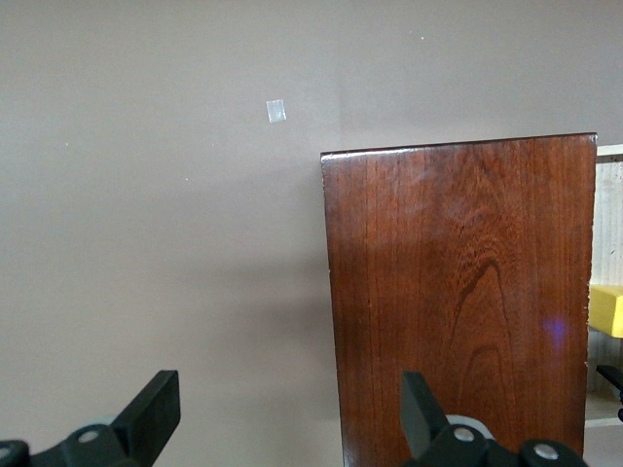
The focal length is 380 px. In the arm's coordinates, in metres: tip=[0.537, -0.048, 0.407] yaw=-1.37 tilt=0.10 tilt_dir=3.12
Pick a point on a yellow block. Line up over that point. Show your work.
Yellow block: pixel (606, 297)
Where the gripper would land: (313, 227)
Offset right in the picture ≈ 0.337 m
Offset up in the picture ≈ -0.063 m
Picture right, in the arm's axes = (cos(yaw), sin(yaw)) = (cos(-1.37), sin(-1.37)) = (0.199, -0.980)
Picture up, in the arm's axes = (-sin(yaw), cos(yaw)) = (0.980, 0.199)
Move = offset right × picture right + offset up × picture up = 0.337 × (0.199, -0.980) + (-0.063) × (0.980, 0.199) = (0.005, -0.343) m
New position = tip + move = (0.537, -0.048) + (0.005, -0.343) = (0.542, -0.391) m
Distance to move = √(0.005² + (-0.343)²) = 0.343 m
Lined up before moving (within 0.02 m)? 0.343 ≥ 0.02, so no
